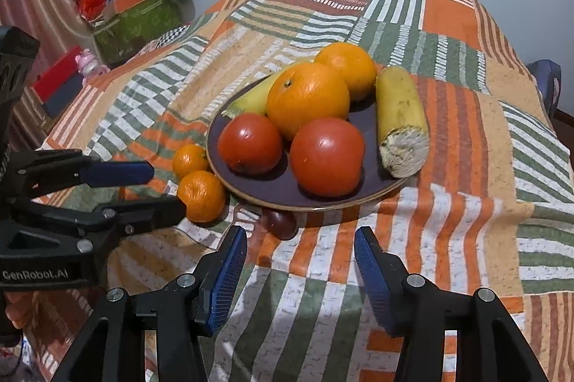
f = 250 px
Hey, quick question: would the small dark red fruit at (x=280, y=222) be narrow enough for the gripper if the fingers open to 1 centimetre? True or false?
false
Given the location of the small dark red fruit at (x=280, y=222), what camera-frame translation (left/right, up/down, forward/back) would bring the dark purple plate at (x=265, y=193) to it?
right: 1.1 centimetres, down: 1.8 centimetres, back: 0.7 centimetres
